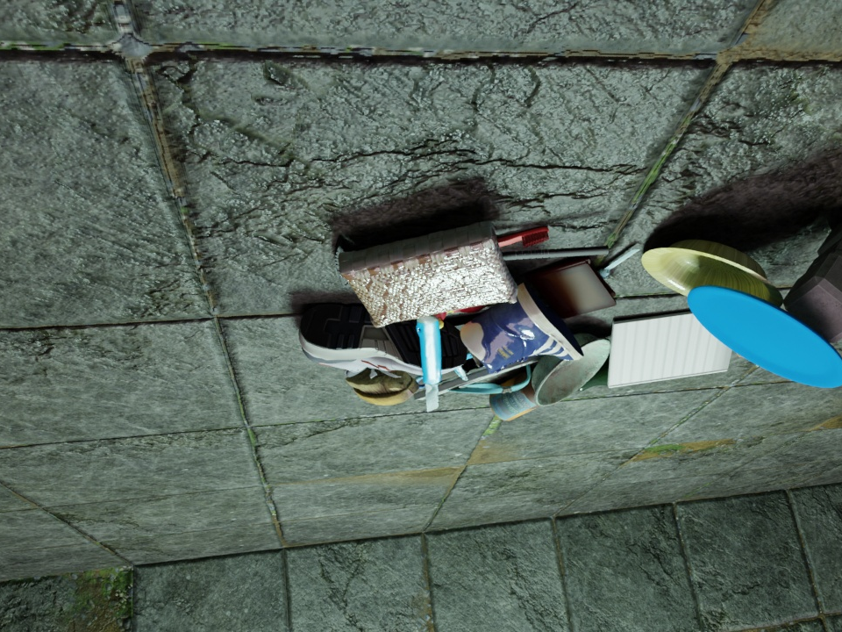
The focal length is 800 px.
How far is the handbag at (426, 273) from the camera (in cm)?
93.2
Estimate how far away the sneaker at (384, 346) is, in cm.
113.9
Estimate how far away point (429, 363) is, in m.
1.067
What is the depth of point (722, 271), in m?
1.025
